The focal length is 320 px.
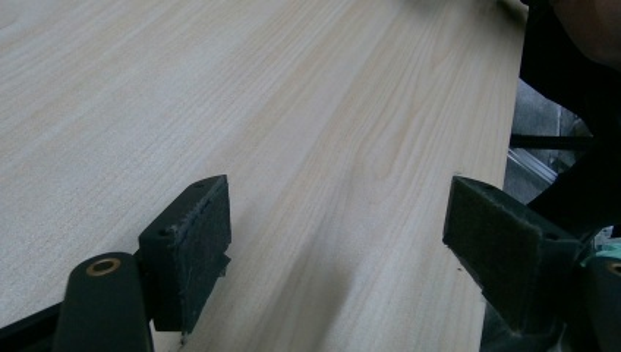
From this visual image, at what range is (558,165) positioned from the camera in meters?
1.179

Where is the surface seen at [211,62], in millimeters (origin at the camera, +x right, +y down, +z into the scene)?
(-47, -54, 149)

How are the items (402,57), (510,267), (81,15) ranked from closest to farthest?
(510,267) < (81,15) < (402,57)

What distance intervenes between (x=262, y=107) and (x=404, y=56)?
112 mm

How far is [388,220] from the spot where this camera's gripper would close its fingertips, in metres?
0.046

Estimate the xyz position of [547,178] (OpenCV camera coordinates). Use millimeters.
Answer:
(885, 7, 1181)

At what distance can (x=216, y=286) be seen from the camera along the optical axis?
11.0 cm

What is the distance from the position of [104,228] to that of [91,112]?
46 mm

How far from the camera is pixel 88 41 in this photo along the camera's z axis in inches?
5.17

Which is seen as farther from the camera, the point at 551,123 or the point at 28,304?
the point at 551,123

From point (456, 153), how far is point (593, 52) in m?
0.191

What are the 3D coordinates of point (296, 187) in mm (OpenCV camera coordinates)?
(-6, 5, 138)

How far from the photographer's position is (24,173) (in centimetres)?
10.4

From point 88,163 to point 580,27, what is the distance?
14.10 inches

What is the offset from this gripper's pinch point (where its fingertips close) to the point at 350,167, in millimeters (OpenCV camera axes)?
(10, -11, 39)

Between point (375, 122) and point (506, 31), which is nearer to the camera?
point (375, 122)

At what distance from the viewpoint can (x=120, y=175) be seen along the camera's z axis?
114 millimetres

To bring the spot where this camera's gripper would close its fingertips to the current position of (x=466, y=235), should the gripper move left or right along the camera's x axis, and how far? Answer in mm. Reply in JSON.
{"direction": "right", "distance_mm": 35}

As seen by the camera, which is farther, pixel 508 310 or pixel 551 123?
pixel 551 123

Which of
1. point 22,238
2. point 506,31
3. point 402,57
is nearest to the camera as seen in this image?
point 22,238

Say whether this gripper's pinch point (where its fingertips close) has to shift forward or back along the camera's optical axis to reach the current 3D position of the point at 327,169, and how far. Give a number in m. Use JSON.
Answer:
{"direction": "forward", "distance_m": 0.034}

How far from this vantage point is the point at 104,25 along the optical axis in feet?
0.451

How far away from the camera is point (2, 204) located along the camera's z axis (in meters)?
0.098

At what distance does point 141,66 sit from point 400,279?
144 millimetres

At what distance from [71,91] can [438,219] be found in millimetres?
169

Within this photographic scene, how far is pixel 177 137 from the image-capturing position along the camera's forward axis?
5.04 inches

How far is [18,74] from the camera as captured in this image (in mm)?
116
